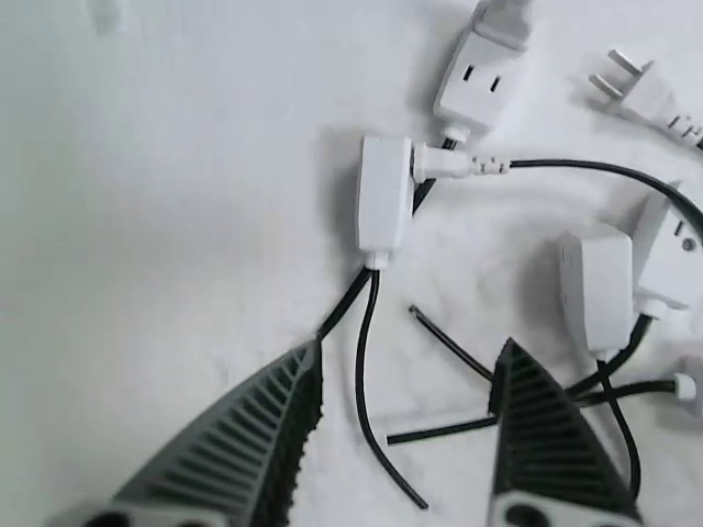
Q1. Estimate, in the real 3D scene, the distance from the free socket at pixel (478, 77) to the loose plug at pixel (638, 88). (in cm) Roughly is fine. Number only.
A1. 7

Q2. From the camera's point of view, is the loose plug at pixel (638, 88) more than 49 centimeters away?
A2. No.

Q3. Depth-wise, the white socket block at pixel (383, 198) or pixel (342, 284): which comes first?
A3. white socket block at pixel (383, 198)

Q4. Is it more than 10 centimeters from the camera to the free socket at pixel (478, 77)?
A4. Yes.

